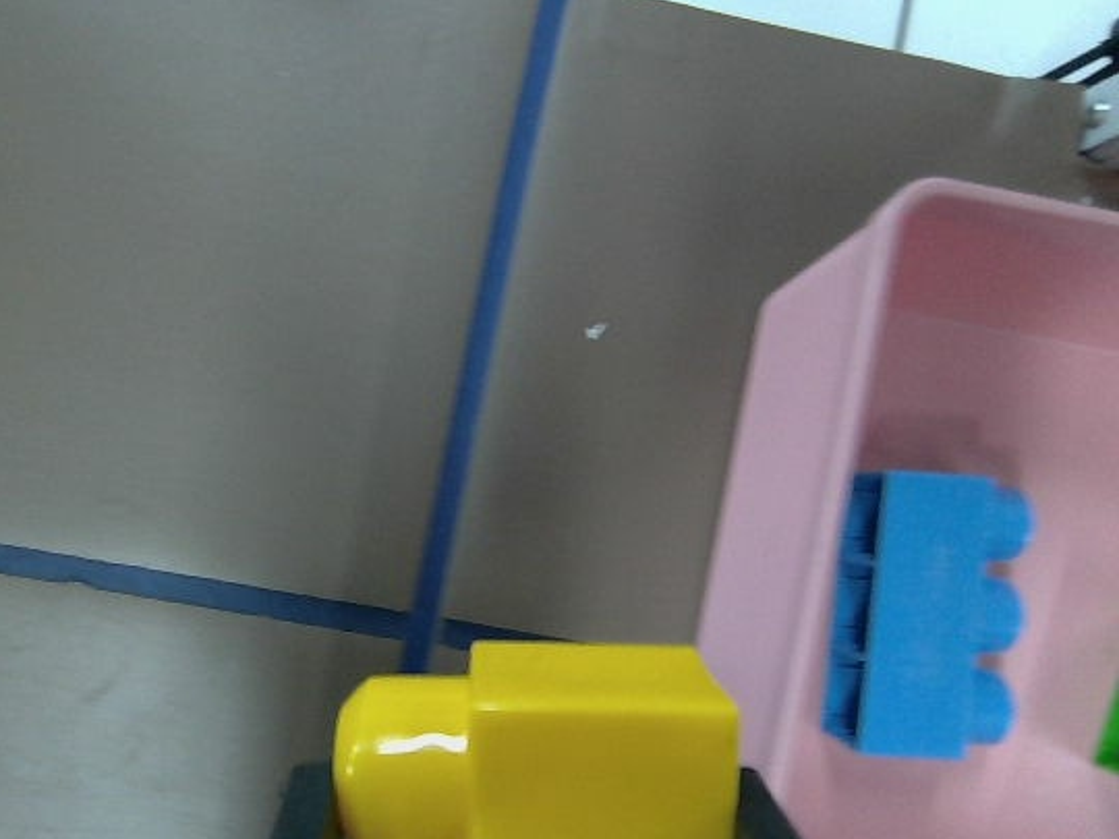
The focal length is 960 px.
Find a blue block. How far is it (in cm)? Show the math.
Pixel: (919, 608)
Edge pixels: (914, 757), (940, 475)
Size in the image = √((940 − 914)² + (757 − 475)²) = 283 px
Real size ≈ 9.4 cm
Depth = focal length × real size / size in the image = 960 × 9.4 / 283 = 31.9 cm
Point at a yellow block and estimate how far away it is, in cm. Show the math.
Pixel: (572, 769)
Edge pixels: (340, 798), (734, 798)
Size in the image = 734 − 340 = 394 px
Real size ≈ 5.7 cm
Depth = focal length × real size / size in the image = 960 × 5.7 / 394 = 13.9 cm
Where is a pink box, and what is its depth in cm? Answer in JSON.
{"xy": [950, 342], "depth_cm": 35.5}
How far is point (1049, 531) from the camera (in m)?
0.358
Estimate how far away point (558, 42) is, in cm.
34.8
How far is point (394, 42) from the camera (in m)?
0.344
